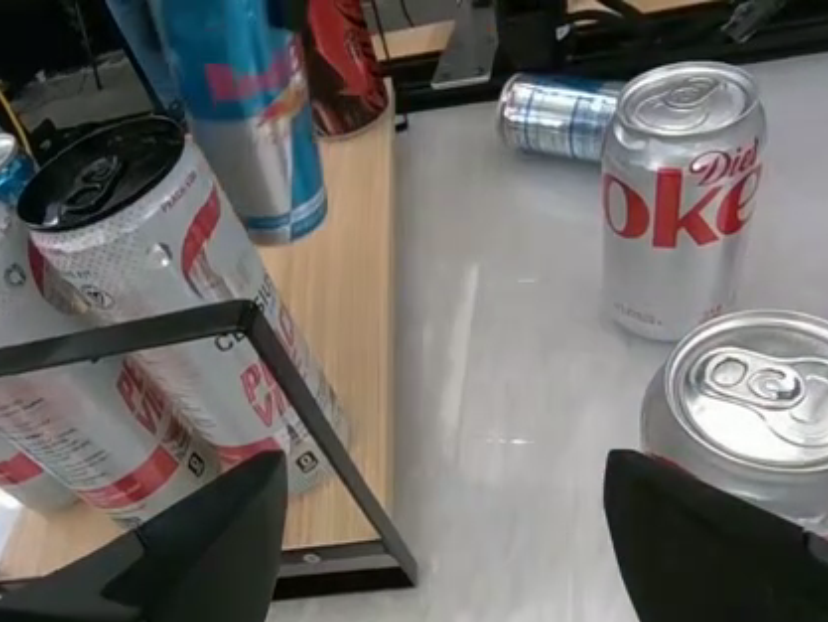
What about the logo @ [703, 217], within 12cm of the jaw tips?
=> No.
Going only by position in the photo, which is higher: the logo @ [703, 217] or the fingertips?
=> The logo @ [703, 217].
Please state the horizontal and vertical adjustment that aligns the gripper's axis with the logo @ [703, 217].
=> 12.4cm right; 2.2cm up.
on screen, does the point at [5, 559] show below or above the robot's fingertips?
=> Below.
